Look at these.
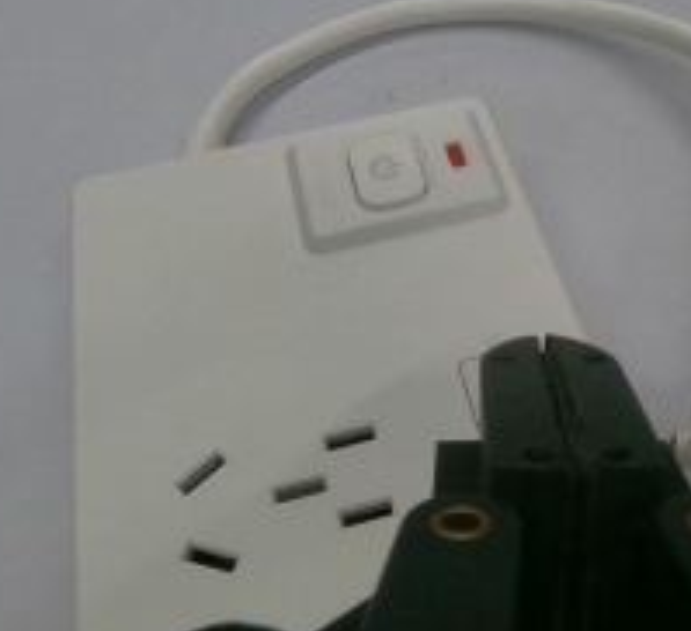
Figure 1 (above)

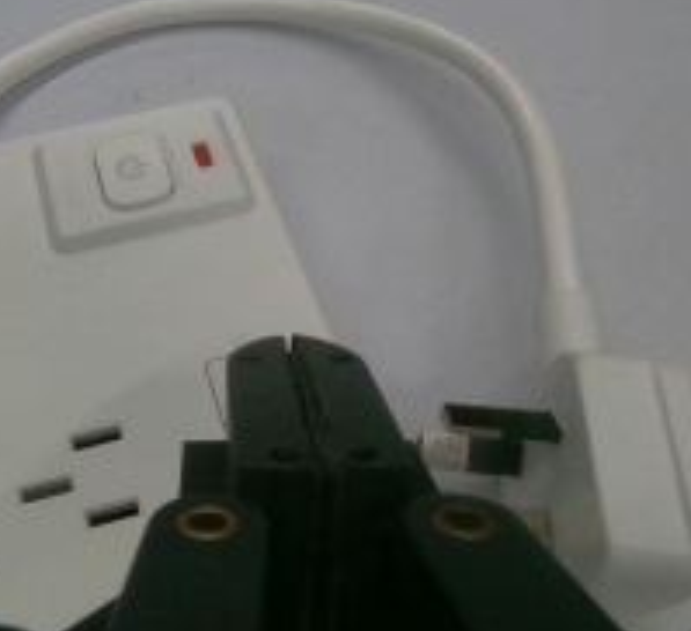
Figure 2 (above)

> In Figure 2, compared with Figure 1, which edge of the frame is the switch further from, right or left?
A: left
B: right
B
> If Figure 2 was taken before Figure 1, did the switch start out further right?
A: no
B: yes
A
